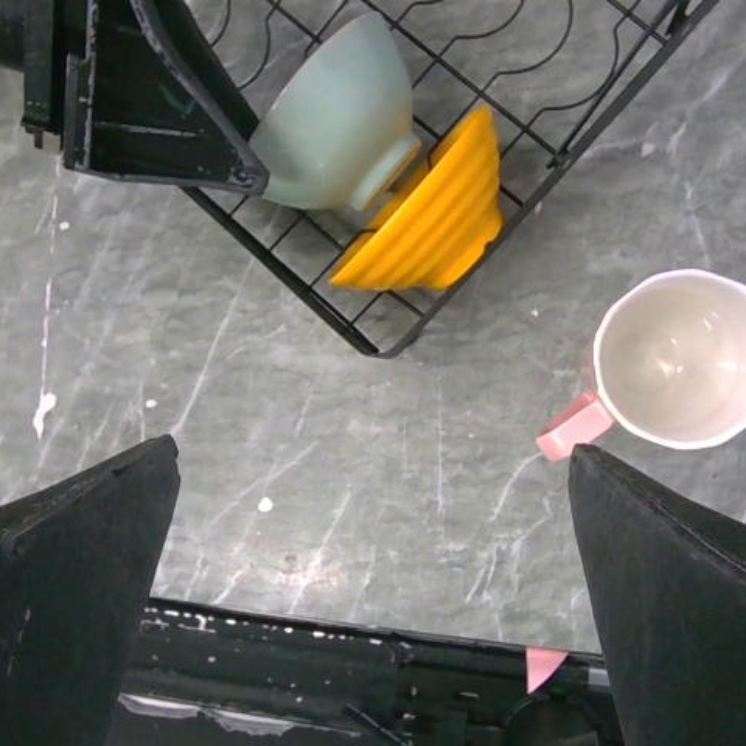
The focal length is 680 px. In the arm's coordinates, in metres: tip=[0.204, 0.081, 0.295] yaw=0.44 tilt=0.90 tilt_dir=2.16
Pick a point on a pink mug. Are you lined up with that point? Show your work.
Pink mug: pixel (686, 361)
Going straight down, the gripper lands at: (469, 408)
Offset right in the picture ≈ 0.129 m
Offset up in the picture ≈ 0.030 m
Picture right, in the arm's axes = (cos(yaw), sin(yaw)) = (cos(0.44), sin(0.44)) = (0.905, 0.426)
Picture up, in the arm's axes = (-sin(yaw), cos(yaw)) = (-0.426, 0.905)
Move = offset right × picture right + offset up × picture up = 0.129 × (0.905, 0.426) + 0.030 × (-0.426, 0.905) = (0.104, 0.082) m
Goal = tip + move = (0.204, 0.081) + (0.104, 0.082) = (0.308, 0.163) m
Distance to move = √(0.104² + 0.082²) = 0.132 m
Lined up (within 0.02 m)? 0.132 ≥ 0.02, so no
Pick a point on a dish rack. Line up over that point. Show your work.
Dish rack: pixel (544, 58)
Going straight down, the gripper lands at: (469, 408)
Offset right in the picture ≈ 0.048 m
Offset up in the picture ≈ 0.223 m
Picture right, in the arm's axes = (cos(yaw), sin(yaw)) = (cos(0.44), sin(0.44)) = (0.905, 0.426)
Picture up, in the arm's axes = (-sin(yaw), cos(yaw)) = (-0.426, 0.905)
Move = offset right × picture right + offset up × picture up = 0.048 × (0.905, 0.426) + 0.223 × (-0.426, 0.905) = (-0.052, 0.222) m
Goal = tip + move = (0.204, 0.081) + (-0.052, 0.222) = (0.152, 0.303) m
Distance to move = √((-0.052)² + 0.222²) = 0.228 m
Lined up already (within 0.02 m)? 0.228 ≥ 0.02, so no
